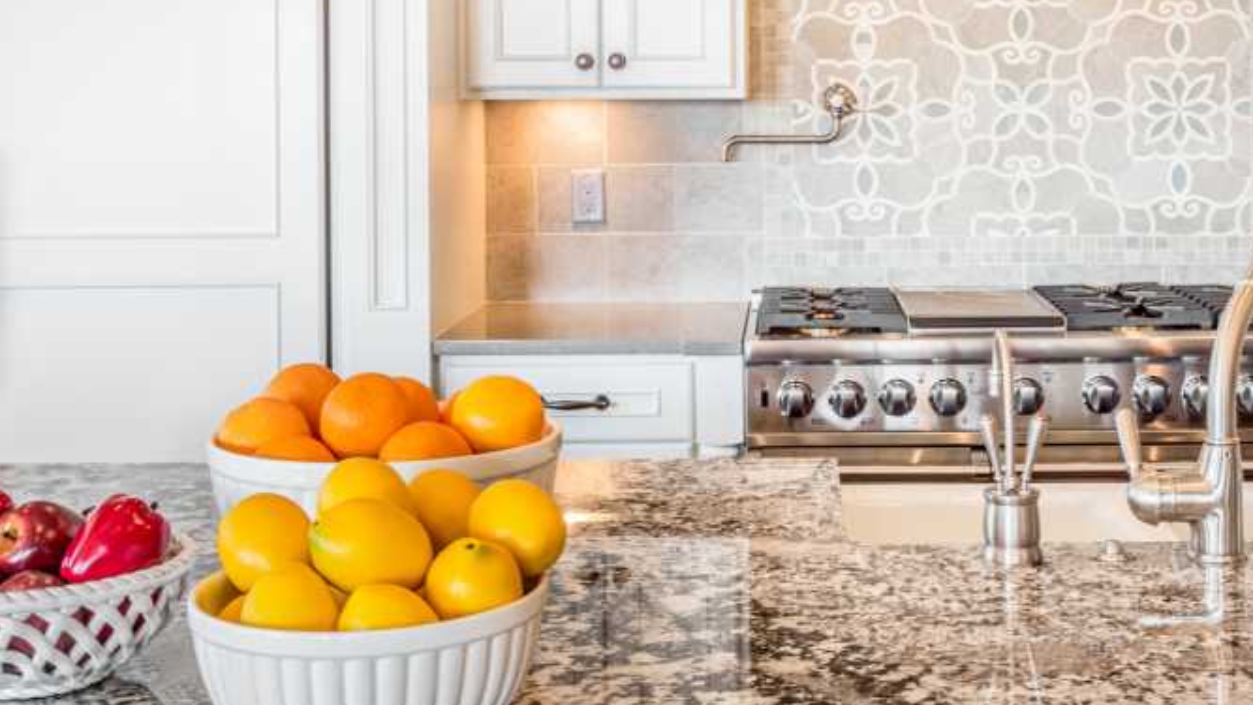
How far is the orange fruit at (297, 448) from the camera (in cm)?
130.1
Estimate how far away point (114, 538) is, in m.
1.084
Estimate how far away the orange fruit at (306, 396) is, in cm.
140.3
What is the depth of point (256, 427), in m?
1.332
